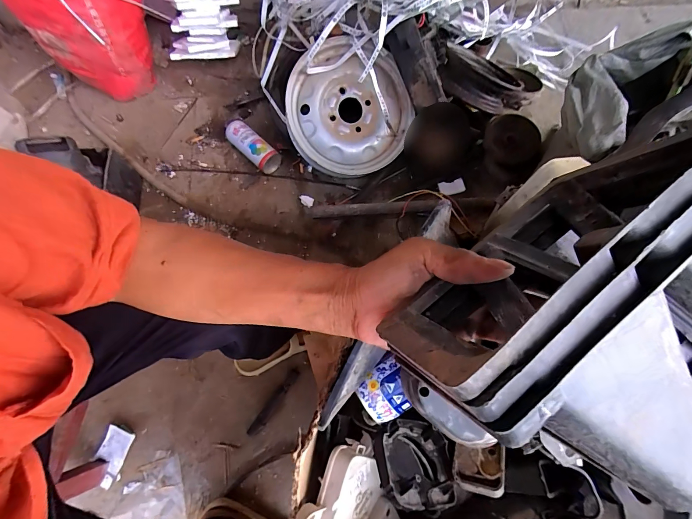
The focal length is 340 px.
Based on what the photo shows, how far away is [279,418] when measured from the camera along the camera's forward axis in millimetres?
717

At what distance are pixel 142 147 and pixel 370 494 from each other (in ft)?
3.259

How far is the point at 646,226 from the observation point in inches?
5.16

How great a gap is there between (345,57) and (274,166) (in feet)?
1.013

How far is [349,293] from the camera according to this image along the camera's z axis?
0.800ft

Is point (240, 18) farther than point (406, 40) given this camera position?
Yes

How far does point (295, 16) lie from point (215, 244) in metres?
0.756

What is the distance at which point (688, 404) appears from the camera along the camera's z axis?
121 mm

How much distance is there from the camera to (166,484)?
0.675 metres

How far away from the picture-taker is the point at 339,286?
251mm

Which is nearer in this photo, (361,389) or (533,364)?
(533,364)

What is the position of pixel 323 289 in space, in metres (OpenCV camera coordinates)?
(-0.017, 0.023, 0.254)

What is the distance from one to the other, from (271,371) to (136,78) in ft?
2.843

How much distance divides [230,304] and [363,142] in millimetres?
670

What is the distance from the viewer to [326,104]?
0.811 m

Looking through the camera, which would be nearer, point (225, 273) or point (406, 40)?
point (225, 273)

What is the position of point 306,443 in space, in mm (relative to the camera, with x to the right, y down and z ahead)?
(-41, 195, 354)

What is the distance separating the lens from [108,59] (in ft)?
2.774

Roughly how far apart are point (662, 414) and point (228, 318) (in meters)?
0.266

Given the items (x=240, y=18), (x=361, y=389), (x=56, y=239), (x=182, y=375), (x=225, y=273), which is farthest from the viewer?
(x=240, y=18)

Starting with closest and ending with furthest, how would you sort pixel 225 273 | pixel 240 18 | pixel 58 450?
pixel 225 273 → pixel 58 450 → pixel 240 18

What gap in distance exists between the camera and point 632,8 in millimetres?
1082

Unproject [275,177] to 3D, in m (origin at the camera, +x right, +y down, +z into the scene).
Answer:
(-0.188, -0.217, 0.888)
